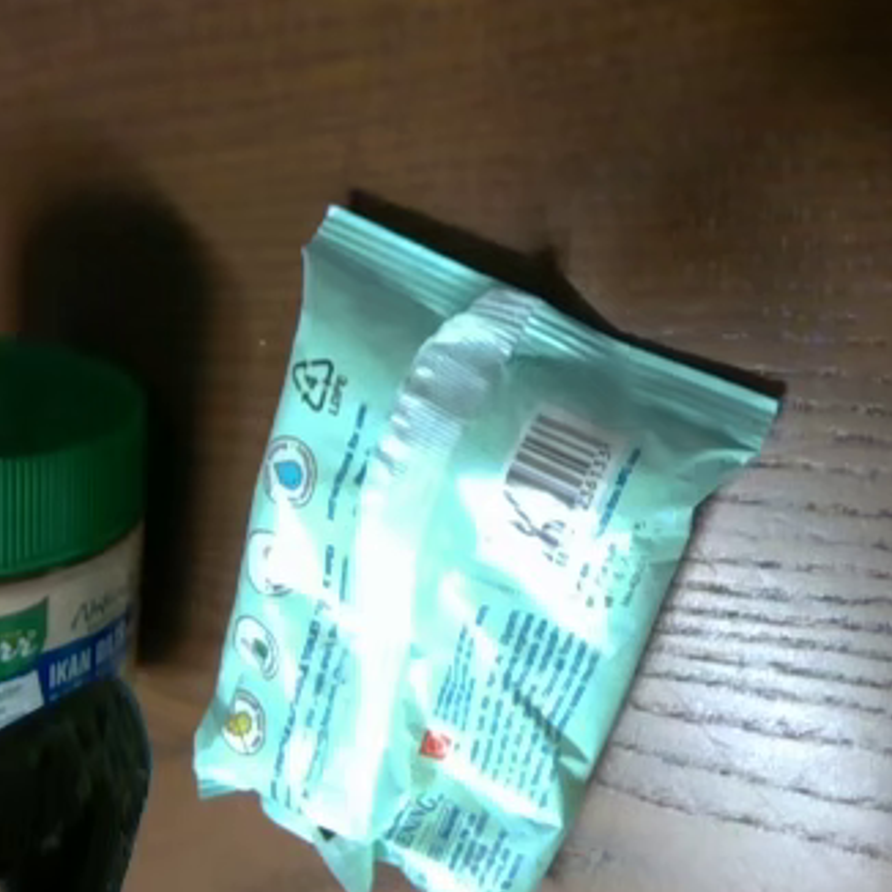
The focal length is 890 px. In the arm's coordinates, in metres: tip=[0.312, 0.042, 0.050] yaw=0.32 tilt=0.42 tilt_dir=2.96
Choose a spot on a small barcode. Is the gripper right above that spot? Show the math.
Small barcode: pixel (565, 452)
Going straight down, the gripper lands at: (713, 554)
Error right in the image ≈ -0.020 m
Error up in the image ≈ 0.019 m
Image right, in the arm's axes = (cos(yaw), sin(yaw)) = (cos(0.32), sin(0.32)) = (0.949, 0.315)
Image up, in the arm's axes = (-sin(yaw), cos(yaw)) = (-0.315, 0.949)
Move = error right × image right + error up × image up = -0.020 × (0.949, 0.315) + 0.019 × (-0.315, 0.949) = (-0.025, 0.012) m
New position = tip + move = (0.312, 0.042) + (-0.025, 0.012) = (0.287, 0.054) m
Distance to move = √((-0.025)² + 0.012²) = 0.028 m
Lined up (within 0.02 m)? 0.028 ≥ 0.02, so no
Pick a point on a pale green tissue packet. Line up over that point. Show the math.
Pale green tissue packet: pixel (496, 458)
Going straight down, the gripper lands at: (713, 554)
Error right in the image ≈ -0.031 m
Error up in the image ≈ 0.018 m
Image right, in the arm's axes = (cos(yaw), sin(yaw)) = (cos(0.32), sin(0.32)) = (0.949, 0.315)
Image up, in the arm's axes = (-sin(yaw), cos(yaw)) = (-0.315, 0.949)
Move = error right × image right + error up × image up = -0.031 × (0.949, 0.315) + 0.018 × (-0.315, 0.949) = (-0.035, 0.007) m
New position = tip + move = (0.312, 0.042) + (-0.035, 0.007) = (0.277, 0.049) m
Distance to move = √((-0.035)² + 0.007²) = 0.036 m
Lined up already (within 0.02 m)? 0.036 ≥ 0.02, so no
